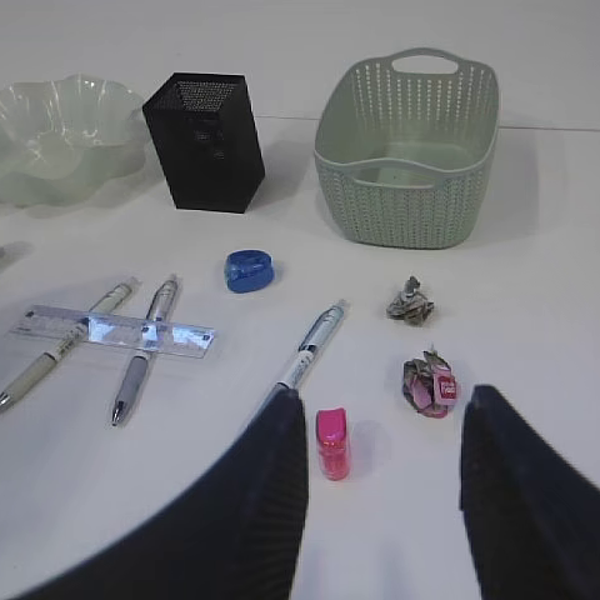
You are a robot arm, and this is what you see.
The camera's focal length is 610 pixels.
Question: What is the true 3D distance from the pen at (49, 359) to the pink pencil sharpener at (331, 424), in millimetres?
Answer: approx. 237 millimetres

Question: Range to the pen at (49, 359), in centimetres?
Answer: approx. 46.3 centimetres

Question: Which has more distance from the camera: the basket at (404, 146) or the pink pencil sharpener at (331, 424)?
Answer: the basket

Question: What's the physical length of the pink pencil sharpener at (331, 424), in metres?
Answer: approx. 0.043 metres

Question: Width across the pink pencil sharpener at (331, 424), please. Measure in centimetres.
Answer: approx. 1.9 centimetres

